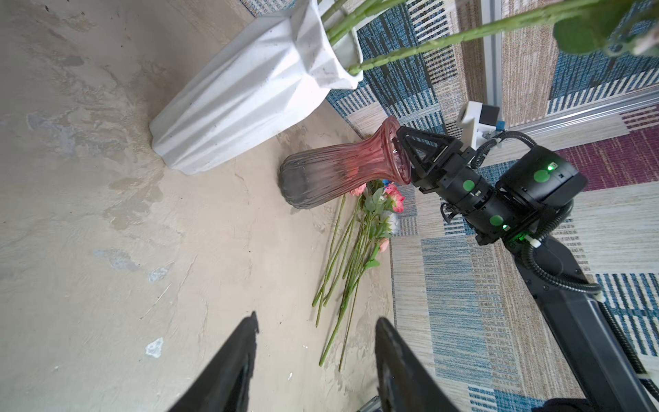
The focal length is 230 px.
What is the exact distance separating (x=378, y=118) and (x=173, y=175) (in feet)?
2.124

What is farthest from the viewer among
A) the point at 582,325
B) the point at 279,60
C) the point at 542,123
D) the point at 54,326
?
the point at 542,123

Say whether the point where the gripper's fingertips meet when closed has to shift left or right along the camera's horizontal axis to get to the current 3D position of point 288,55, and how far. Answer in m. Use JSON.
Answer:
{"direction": "left", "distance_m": 0.018}

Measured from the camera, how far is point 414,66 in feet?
1.933

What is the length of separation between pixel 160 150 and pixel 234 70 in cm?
15.8

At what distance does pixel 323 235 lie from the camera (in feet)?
1.711

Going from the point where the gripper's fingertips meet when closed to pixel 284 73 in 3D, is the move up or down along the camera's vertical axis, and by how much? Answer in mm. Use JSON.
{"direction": "up", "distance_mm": 134}

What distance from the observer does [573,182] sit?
27.6 cm

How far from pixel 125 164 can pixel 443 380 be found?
922 mm

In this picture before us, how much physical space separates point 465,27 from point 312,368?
722 millimetres

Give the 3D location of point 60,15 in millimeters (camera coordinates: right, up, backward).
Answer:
(-253, 169, -226)

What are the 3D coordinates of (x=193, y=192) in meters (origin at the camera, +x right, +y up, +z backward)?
(-0.161, 0.008, -0.303)

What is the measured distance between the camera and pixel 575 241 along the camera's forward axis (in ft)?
2.008

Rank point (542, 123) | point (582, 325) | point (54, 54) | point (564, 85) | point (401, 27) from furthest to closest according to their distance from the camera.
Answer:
point (542, 123) → point (564, 85) → point (401, 27) → point (582, 325) → point (54, 54)

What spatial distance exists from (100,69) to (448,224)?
92.4cm

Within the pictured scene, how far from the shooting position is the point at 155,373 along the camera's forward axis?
0.783ft

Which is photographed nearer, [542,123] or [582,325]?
[582,325]

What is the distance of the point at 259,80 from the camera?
0.167 m

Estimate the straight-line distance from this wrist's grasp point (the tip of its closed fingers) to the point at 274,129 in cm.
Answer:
16.6

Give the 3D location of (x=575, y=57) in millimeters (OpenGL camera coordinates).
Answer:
(601, 305, -533)

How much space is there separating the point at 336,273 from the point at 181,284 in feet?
1.127

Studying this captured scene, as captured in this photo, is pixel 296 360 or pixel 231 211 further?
pixel 296 360

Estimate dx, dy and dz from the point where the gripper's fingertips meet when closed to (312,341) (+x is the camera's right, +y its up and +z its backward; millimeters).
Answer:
(-8, -200, -341)

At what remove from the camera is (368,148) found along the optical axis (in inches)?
13.44

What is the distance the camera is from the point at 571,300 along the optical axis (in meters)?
0.285

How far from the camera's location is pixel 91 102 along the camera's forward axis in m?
0.235
